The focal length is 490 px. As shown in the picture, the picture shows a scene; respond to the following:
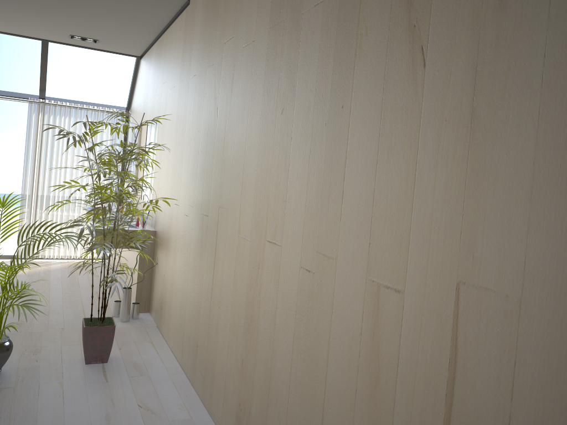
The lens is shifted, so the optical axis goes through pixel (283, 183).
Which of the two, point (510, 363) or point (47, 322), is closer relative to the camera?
point (510, 363)

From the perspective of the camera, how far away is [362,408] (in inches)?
58.7

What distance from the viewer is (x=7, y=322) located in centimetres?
399

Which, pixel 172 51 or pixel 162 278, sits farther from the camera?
pixel 172 51

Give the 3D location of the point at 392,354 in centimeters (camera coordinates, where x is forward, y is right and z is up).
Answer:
(138, 31, -49)

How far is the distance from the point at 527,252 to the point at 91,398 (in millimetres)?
2679

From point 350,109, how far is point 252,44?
3.68 ft

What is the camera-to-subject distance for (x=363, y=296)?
60.3 inches

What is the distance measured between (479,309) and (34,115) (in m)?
6.48

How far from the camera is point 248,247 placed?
8.00ft

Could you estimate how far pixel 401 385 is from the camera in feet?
4.40

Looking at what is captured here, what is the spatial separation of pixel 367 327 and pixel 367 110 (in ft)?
2.23

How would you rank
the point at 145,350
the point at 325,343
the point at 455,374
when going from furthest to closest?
the point at 145,350
the point at 325,343
the point at 455,374

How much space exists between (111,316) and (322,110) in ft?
11.1

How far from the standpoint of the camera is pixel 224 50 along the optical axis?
305cm

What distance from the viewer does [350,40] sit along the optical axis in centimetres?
171

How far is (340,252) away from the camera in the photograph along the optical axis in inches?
65.8

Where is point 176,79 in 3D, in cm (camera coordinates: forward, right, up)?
(426, -93, 90)

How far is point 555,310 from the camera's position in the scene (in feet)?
3.13

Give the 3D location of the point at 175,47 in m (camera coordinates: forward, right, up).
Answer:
(4.41, -0.97, 1.22)

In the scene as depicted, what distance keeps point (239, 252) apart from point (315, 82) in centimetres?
104

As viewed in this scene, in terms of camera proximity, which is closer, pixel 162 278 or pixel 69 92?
pixel 162 278

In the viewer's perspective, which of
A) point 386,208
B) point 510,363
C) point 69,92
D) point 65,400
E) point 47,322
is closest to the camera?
point 510,363
